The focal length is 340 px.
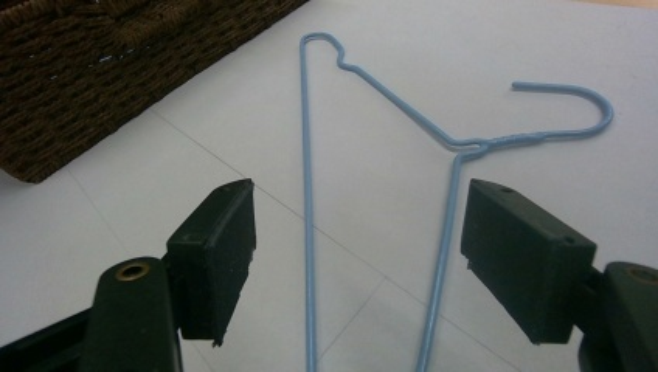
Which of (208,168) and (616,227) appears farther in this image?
(208,168)

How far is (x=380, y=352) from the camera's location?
0.513 feet

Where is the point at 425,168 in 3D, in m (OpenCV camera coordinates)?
(0.062, -0.011, 0.216)

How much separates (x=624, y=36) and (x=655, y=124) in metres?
0.094

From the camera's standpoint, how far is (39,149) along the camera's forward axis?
291 mm

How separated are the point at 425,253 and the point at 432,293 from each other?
0.89 inches

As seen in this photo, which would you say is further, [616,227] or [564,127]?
[564,127]

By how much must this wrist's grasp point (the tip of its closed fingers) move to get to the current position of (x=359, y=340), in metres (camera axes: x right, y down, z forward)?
(0.006, 0.068, 0.050)

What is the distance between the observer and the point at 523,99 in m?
0.232

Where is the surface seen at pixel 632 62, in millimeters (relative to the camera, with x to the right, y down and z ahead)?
(209, -84, 230)

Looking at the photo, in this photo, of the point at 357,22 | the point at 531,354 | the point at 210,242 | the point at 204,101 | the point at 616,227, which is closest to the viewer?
the point at 210,242

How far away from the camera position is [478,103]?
9.48 inches

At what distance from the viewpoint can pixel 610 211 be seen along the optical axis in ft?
0.563

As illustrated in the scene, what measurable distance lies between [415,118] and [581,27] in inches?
6.26

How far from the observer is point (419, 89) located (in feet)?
0.865

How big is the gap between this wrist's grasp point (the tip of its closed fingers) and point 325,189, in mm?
112

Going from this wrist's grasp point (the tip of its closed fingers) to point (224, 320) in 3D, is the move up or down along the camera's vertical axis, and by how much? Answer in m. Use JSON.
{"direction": "down", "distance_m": 0.023}

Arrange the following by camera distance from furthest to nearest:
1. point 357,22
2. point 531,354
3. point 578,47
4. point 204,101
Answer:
1. point 357,22
2. point 204,101
3. point 578,47
4. point 531,354

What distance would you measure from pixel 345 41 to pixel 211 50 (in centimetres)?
14.2

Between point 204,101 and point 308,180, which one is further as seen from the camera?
point 204,101

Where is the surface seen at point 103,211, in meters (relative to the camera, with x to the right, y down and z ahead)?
(-0.175, 0.020, 0.260)

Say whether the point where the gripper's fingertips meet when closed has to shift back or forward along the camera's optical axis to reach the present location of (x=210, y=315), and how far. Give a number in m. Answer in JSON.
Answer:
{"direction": "back", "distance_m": 0.042}

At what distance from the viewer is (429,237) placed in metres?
0.186

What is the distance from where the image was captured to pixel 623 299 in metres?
0.057

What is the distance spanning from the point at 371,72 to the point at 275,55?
11.3 centimetres

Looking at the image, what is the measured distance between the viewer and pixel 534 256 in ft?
0.234

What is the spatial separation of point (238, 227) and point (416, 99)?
0.209 m
